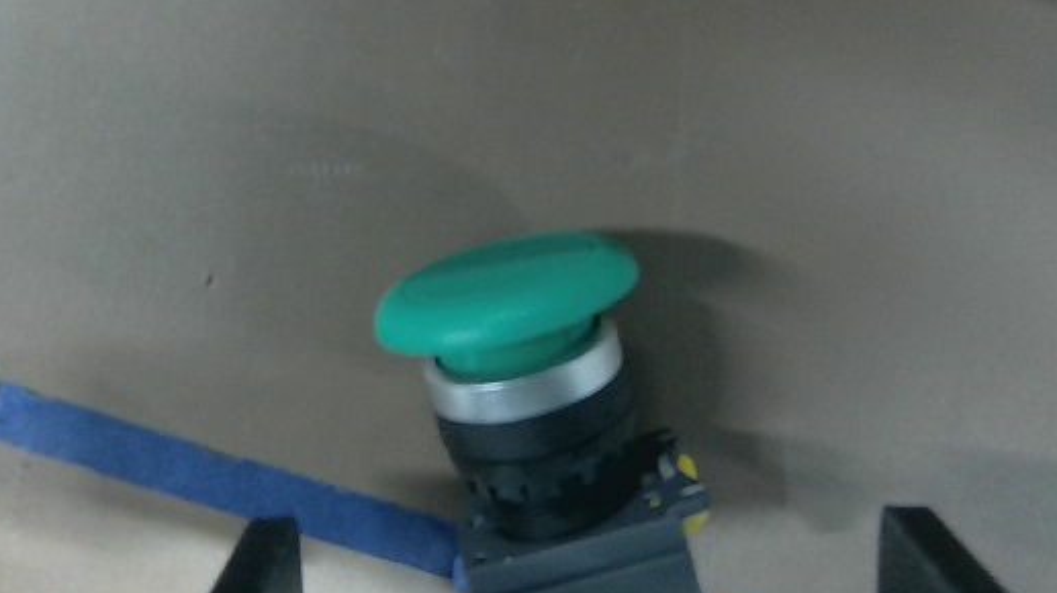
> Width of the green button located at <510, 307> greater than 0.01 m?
yes
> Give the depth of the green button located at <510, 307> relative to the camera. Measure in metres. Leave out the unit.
0.135
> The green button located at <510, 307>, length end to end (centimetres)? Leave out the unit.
3.9
